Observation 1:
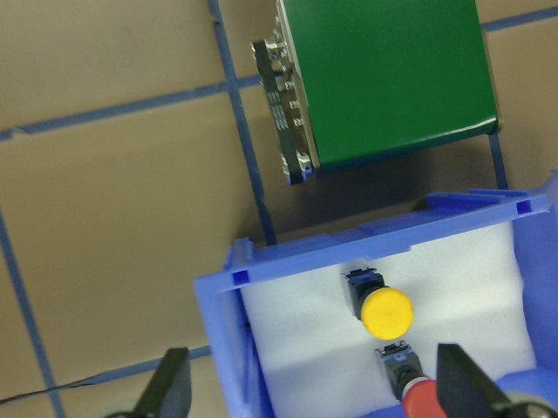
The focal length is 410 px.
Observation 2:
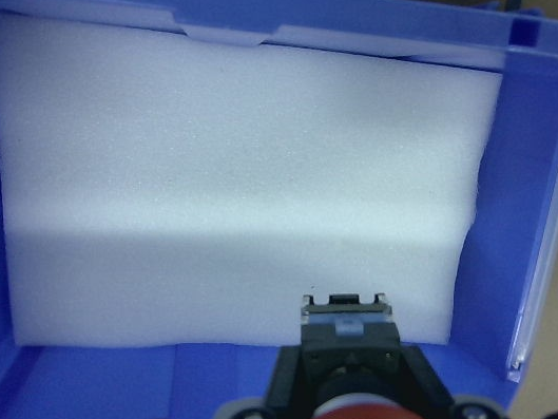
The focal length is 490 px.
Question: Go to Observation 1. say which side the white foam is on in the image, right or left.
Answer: Right

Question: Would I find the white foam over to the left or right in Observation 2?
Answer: Left

